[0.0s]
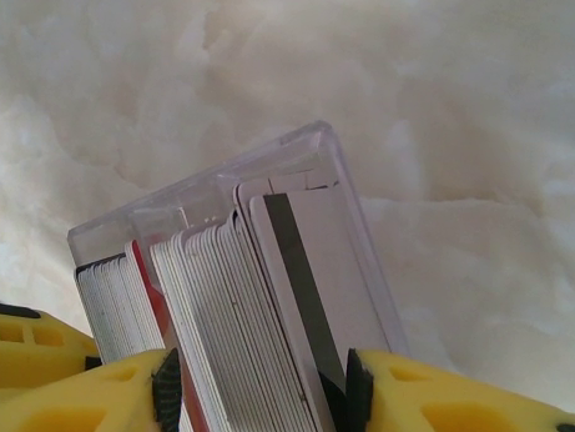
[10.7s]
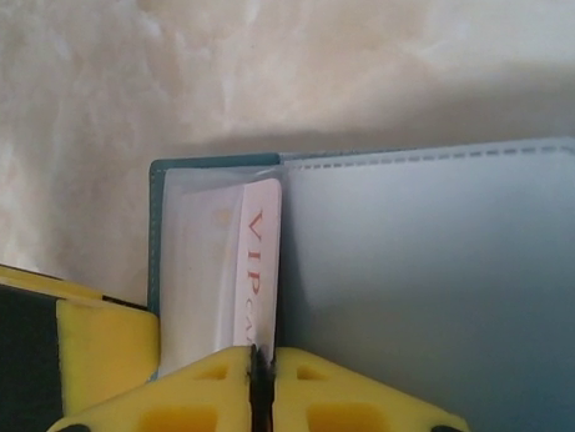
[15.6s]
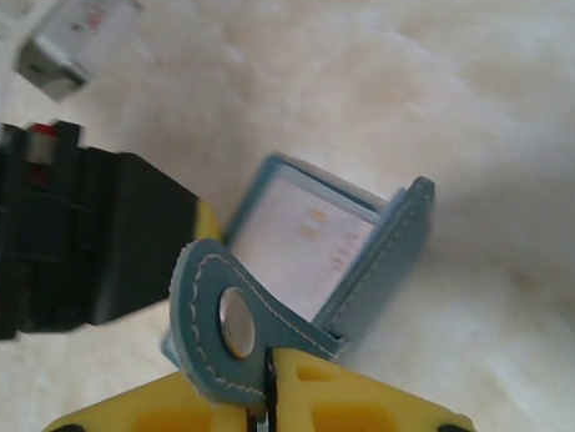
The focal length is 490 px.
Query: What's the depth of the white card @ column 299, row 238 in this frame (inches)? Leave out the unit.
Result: 8.1
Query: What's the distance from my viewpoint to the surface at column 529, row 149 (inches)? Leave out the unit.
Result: 7.0
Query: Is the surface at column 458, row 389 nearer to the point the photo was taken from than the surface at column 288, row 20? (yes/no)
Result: Yes.
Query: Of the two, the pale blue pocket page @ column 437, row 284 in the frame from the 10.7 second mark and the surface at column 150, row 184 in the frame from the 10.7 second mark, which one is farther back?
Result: surface at column 150, row 184 in the frame from the 10.7 second mark
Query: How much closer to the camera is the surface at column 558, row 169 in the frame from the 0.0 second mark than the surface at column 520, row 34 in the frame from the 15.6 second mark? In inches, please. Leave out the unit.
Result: 1.8
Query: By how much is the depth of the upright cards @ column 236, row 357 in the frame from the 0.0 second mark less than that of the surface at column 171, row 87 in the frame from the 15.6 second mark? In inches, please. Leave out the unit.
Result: 6.3
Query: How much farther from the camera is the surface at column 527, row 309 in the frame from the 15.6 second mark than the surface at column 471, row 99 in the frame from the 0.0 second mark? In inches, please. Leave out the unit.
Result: 0.9
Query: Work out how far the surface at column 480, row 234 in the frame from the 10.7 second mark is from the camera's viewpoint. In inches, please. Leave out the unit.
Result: 3.1
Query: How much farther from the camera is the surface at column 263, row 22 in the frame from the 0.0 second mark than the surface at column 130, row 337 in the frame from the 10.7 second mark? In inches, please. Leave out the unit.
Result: 1.5
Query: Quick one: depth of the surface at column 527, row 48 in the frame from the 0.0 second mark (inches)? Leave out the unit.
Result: 5.4
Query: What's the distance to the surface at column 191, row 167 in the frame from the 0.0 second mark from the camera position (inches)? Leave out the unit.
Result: 7.3
